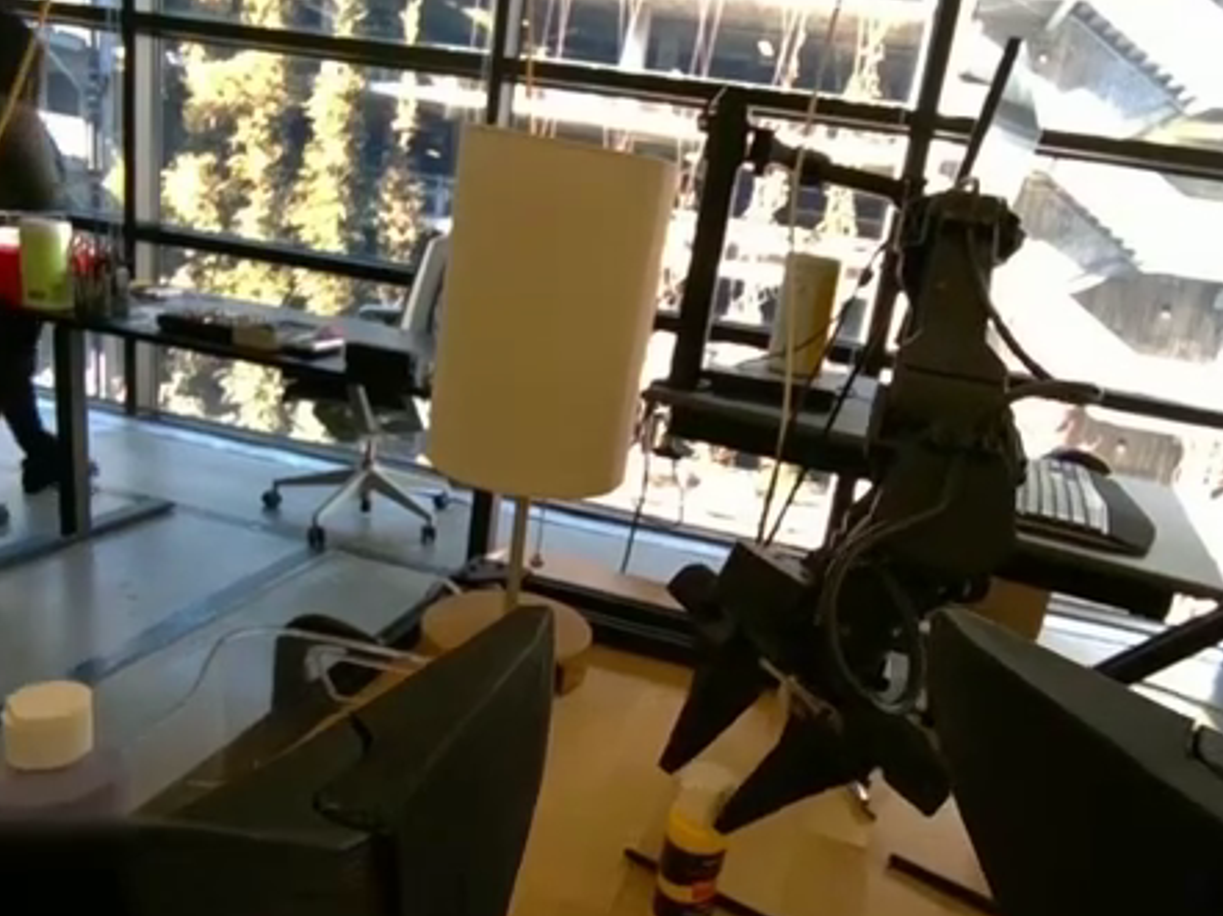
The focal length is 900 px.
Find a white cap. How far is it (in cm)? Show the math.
Location: (48, 715)
Endpoints: (48, 682), (48, 767)
Size in the image = 767 - 682 = 85 px
Real size ≈ 3.1 cm
Depth = focal length × real size / size in the image = 900 × 3.1 / 85 = 32.8 cm
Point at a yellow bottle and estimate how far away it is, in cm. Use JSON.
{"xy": [693, 850], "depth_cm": 46.2}
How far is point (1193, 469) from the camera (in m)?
3.195
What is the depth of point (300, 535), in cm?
303.1
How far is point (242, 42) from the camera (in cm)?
345.0
